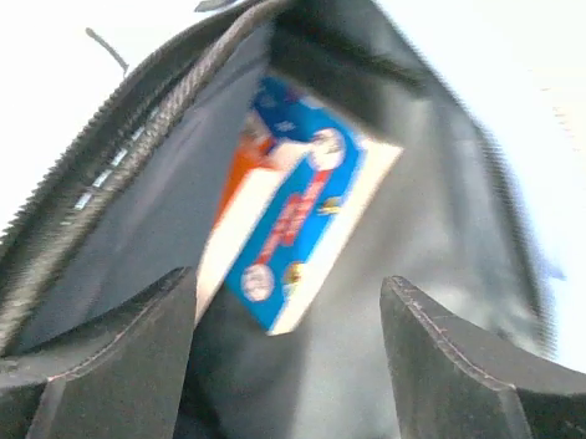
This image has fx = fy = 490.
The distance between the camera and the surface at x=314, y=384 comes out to 285 millimeters.
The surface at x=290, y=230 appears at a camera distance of 279 millimeters.
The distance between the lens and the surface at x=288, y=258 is 283 millimeters.
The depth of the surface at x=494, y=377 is 73 millimeters.
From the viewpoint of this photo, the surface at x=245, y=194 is 262 millimeters away.
